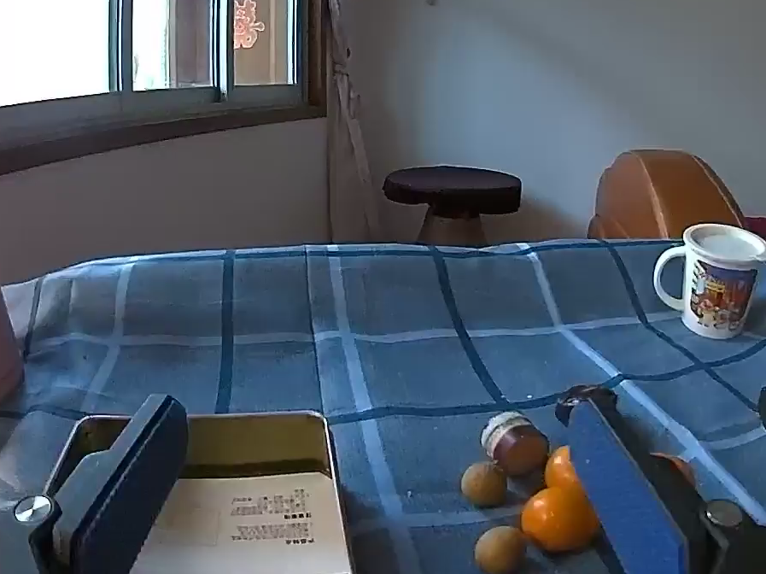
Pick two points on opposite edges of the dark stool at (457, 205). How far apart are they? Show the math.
Actual size ≈ 51.2 cm
Edge pixels: (401, 203), (518, 208)
Size in the image = √((518 - 401)² + (208 - 203)²) = 117 px
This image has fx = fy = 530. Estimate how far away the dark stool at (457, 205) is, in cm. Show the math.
Distance from the camera = focal length × actual size / size in the image = 530 × 51.2 / 117 = 231.9 cm
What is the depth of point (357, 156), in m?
2.583
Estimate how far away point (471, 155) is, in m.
2.669
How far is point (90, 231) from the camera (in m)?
1.292
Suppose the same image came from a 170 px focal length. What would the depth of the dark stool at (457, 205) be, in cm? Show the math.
Distance from the camera = focal length × actual size / size in the image = 170 × 51.2 / 117 = 74.4 cm
